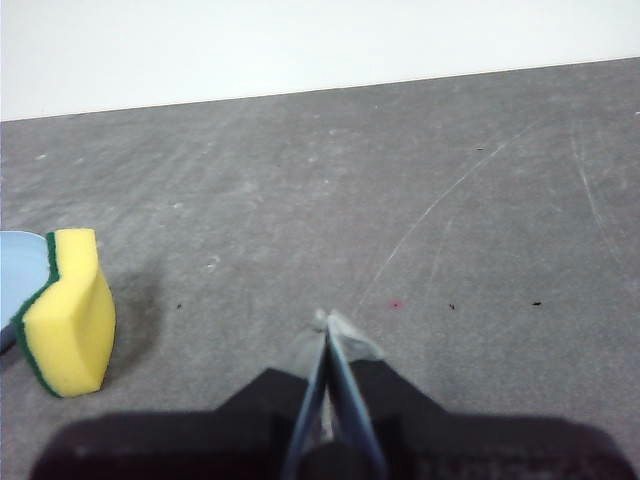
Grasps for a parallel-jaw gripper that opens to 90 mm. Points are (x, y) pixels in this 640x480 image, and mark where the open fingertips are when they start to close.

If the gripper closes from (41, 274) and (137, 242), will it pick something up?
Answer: No

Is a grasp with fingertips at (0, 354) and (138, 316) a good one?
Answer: Yes

